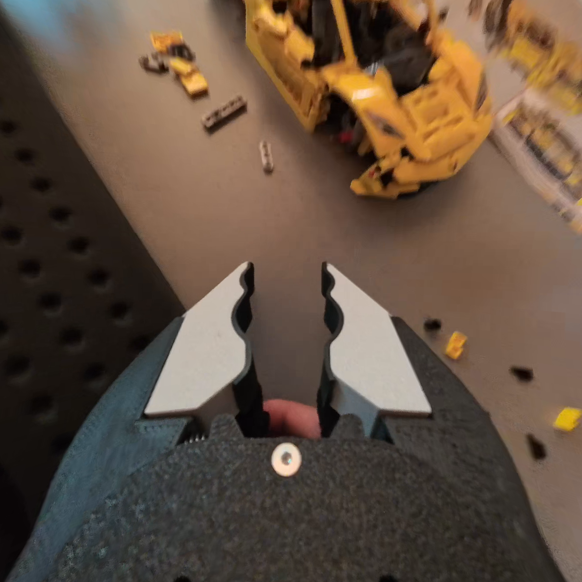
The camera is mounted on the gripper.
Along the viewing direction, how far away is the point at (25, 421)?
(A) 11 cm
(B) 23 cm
(A) 11 cm

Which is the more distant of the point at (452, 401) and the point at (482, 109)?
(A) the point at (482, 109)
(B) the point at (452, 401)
(A) the point at (482, 109)

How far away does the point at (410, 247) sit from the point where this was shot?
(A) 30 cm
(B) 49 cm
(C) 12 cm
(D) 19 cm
(D) 19 cm

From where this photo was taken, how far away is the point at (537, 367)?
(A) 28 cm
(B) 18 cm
(B) 18 cm

